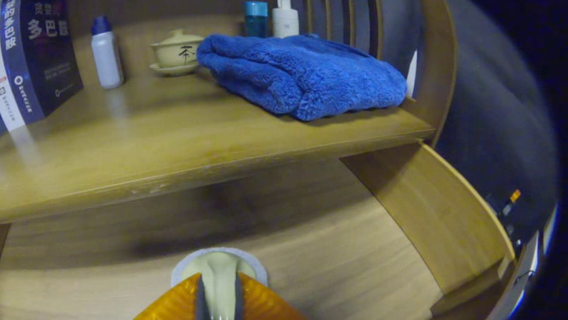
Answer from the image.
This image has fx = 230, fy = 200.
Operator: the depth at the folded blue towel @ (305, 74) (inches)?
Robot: around 5.6 inches
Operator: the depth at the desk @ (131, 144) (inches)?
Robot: around 4.8 inches
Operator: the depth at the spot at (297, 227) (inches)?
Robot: around 8.7 inches
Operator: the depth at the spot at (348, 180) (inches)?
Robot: around 11.7 inches
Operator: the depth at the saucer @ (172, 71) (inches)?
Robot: around 10.4 inches
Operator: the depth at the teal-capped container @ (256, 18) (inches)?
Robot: around 12.3 inches
